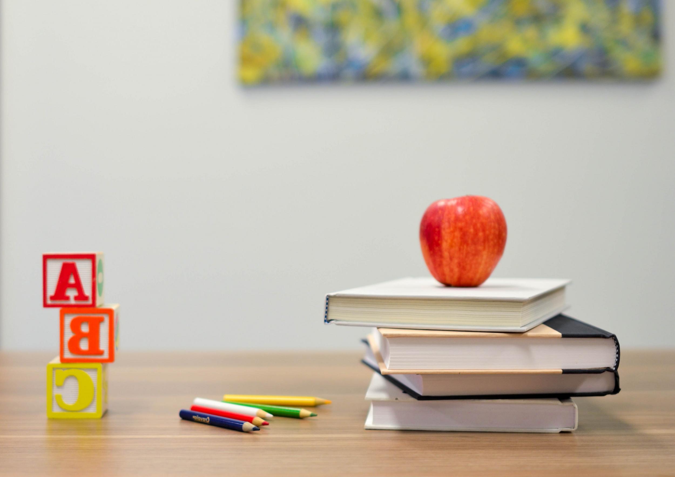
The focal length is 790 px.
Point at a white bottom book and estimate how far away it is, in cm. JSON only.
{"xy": [466, 413], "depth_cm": 61.4}
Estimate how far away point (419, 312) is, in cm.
62.5
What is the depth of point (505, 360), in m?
0.602
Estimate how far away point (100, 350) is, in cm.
65.4
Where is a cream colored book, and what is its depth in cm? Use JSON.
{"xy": [449, 305], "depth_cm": 61.8}
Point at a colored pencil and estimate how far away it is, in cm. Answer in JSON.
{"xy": [275, 399], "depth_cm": 67.7}
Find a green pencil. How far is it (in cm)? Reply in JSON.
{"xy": [279, 410], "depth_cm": 65.1}
